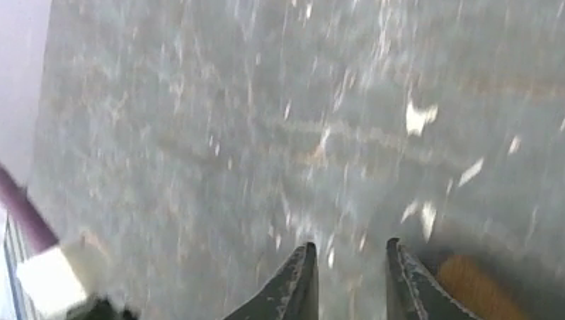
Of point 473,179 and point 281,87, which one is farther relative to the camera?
point 281,87

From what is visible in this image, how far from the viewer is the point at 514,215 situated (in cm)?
12.2

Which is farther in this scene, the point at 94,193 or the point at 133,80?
the point at 94,193

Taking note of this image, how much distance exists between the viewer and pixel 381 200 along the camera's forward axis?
0.159 meters

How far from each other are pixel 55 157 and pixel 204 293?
0.318m

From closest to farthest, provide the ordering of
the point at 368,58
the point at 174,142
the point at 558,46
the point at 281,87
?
the point at 558,46, the point at 368,58, the point at 281,87, the point at 174,142

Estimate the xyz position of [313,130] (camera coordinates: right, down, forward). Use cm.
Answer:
(1.0, -0.9, 19.1)

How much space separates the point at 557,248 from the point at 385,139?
0.058 meters

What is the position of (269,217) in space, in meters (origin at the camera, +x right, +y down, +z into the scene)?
(-0.004, 0.020, 0.212)

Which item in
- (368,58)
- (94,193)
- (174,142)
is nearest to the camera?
(368,58)

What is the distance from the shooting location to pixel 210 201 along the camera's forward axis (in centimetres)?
25.5

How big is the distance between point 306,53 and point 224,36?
65mm

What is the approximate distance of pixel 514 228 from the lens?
121mm

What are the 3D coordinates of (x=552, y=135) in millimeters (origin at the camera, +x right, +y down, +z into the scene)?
(53, -5, 115)

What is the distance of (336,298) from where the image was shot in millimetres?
175

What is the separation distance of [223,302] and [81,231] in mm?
234

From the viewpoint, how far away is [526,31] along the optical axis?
0.401ft

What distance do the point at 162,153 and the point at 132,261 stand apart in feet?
0.227

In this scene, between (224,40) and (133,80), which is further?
(133,80)

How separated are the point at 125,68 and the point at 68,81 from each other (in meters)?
0.149

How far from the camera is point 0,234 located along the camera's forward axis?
0.755 m

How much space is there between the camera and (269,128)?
21.5 centimetres

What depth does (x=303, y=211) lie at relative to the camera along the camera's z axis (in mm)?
193
